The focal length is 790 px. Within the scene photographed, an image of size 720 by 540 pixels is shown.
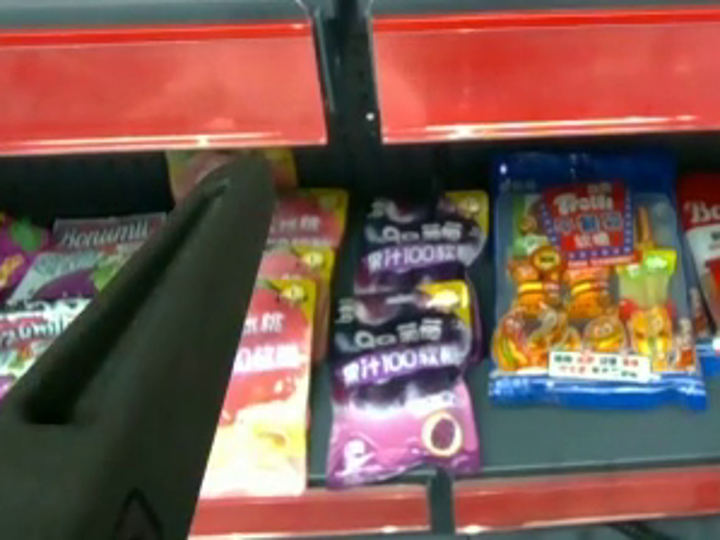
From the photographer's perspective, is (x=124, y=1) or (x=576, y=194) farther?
(x=576, y=194)

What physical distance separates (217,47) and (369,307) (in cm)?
40.9

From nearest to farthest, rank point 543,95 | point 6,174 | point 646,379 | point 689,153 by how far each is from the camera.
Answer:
point 543,95, point 646,379, point 689,153, point 6,174

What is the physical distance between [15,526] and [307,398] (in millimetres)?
542

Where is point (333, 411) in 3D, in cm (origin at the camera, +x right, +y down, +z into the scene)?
(-1.6, 10.4, 60.9)

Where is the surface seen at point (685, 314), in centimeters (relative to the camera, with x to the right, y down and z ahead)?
(25.3, 3.6, 58.4)

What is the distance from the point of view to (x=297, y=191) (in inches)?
28.38

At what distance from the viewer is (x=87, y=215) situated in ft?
2.815

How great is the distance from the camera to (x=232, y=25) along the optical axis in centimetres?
25.0

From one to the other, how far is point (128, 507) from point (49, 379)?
1.6 cm

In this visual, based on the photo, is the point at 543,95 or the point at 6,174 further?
the point at 6,174

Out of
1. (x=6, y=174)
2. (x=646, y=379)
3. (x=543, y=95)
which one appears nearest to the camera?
(x=543, y=95)

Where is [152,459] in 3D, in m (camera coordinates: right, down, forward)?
(-0.022, 0.020, 0.093)

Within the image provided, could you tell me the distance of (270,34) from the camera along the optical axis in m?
0.248

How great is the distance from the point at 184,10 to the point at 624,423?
0.443 meters

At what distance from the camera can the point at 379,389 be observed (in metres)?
0.608

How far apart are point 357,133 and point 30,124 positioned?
10.6cm

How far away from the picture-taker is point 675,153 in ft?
2.205

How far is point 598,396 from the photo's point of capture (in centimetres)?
56.7

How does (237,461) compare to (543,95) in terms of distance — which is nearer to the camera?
(543,95)

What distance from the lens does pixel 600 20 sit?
22.8 centimetres

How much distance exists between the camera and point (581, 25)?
9.02 inches

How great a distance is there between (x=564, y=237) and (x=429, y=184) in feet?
0.449
